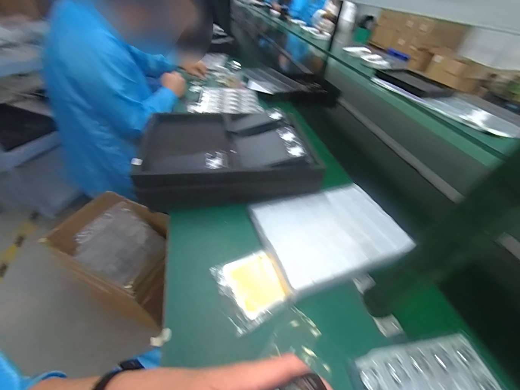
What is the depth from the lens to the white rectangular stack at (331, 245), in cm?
49.8
